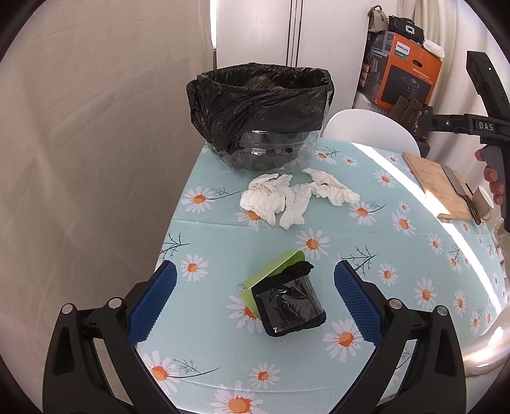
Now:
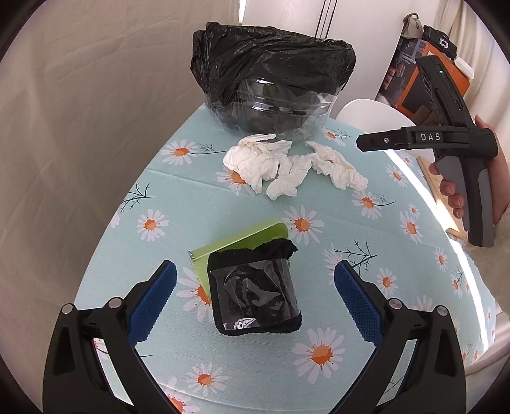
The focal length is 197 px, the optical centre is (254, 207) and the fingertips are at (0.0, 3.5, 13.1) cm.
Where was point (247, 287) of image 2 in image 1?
[285, 300]
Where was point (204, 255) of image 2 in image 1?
[252, 286]
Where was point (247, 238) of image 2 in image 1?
[278, 267]
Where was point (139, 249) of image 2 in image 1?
[189, 289]
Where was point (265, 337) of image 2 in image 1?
[301, 333]
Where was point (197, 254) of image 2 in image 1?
[247, 286]
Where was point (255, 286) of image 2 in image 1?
[290, 298]
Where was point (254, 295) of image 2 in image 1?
[291, 304]
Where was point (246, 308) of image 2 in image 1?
[287, 315]
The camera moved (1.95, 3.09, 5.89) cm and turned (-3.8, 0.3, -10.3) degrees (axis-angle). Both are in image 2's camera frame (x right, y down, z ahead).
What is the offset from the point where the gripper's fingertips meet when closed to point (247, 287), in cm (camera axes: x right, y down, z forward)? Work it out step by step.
Match in image 1: (285, 300)
Lens distortion: too large to triangulate
Depth by eye ≈ 13.3 cm
Right of the camera ≈ -0.5 cm
Down from the camera ≈ 5.7 cm
Offset = (right, down, depth) - fingertips = (-0.5, 5.7, 13.3) - (0.0, 3.5, 13.1) = (-0.5, 2.2, 0.2) cm
If I closed now, would that point be between the fingertips? no
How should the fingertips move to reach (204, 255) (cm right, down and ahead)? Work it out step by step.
Match in image 1: (252, 286)
Lens distortion: small
Without the rotation = (252, 286) rotated by (3.8, -0.3, 10.3) degrees = (238, 270)
Disparity in x = 238 - 204 = 34 px
Pixels from centre = 238 - 254 = -16 px
Depth = (focal length × move right - pixels from centre × move ahead) / disparity = (197 × 1.95 - (-16) × 5.89) / 34 = (384.15 - (-94.24)) / 34 = 478.39 / 34 = 14.1 cm
Right of the camera ≈ -3.8 cm
Down from the camera ≈ 3.6 cm
Offset = (right, down, depth) - fingertips = (-3.8, 3.6, 14.1) - (0.0, 3.5, 13.1) = (-3.8, 0.1, 1.0) cm
If I closed now, would that point be between the fingertips? maybe
